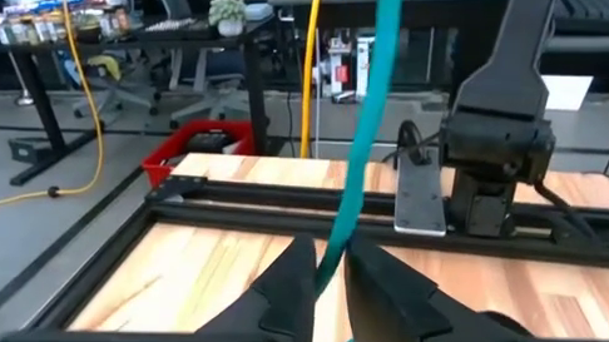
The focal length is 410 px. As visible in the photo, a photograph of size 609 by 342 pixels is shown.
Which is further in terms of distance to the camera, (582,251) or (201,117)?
(201,117)

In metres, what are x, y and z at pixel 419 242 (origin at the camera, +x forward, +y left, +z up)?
(0.413, -0.115, -0.072)

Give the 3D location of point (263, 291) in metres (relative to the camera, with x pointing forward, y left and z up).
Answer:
(0.071, 0.007, -0.021)

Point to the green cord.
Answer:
(361, 169)

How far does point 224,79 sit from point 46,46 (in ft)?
3.566

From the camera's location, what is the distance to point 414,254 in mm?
412

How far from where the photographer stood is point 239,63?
2.576 metres

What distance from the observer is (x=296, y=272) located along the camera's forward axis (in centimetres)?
7.9

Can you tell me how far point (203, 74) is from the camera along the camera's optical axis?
2452 mm

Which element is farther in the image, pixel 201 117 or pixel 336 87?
pixel 336 87

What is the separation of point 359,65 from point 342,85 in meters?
0.192

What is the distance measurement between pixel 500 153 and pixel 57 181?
8.074 feet

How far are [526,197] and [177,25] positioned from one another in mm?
1612

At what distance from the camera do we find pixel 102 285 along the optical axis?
0.385 m

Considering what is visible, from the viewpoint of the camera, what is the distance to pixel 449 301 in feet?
0.225

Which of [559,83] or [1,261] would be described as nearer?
[1,261]

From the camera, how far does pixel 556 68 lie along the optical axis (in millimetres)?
666

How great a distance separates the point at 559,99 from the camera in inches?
106.43
